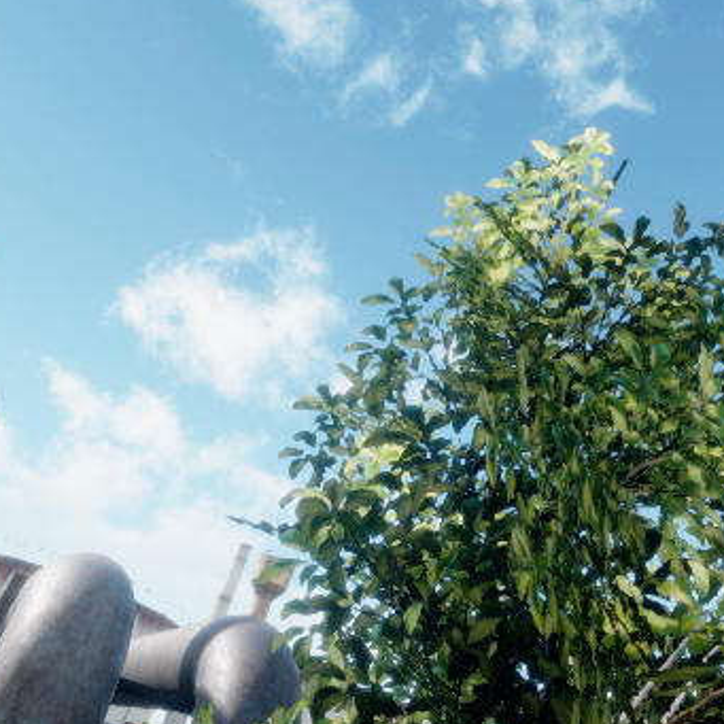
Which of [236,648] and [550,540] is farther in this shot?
[236,648]

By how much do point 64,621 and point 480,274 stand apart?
2627 mm

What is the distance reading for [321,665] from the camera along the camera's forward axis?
192cm

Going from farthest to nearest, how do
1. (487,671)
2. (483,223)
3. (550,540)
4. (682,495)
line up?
(483,223), (682,495), (487,671), (550,540)

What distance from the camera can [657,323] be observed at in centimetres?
395

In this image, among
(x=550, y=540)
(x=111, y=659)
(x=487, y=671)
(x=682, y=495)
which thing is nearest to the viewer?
(x=550, y=540)

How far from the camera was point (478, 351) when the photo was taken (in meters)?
3.73

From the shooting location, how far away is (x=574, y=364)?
3737 millimetres

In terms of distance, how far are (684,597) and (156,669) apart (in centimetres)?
390

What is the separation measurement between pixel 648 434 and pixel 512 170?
200 cm

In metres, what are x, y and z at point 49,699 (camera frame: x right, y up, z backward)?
(-1.33, -1.46, -3.06)

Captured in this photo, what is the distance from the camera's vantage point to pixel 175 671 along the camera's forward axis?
4470 mm

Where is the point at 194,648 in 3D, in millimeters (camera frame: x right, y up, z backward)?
(-1001, -1757, -4268)

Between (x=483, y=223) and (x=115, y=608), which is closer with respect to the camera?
(x=115, y=608)

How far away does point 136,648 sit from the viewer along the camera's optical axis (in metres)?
5.68

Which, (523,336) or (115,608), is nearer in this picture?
(115,608)

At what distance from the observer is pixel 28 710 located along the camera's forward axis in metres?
3.01

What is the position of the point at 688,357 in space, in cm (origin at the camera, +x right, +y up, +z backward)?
(192, 3, -382)

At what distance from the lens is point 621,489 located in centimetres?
226

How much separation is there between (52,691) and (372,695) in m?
1.86

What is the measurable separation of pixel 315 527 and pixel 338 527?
1422mm

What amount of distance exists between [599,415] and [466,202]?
2100 millimetres

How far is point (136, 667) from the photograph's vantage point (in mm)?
5356
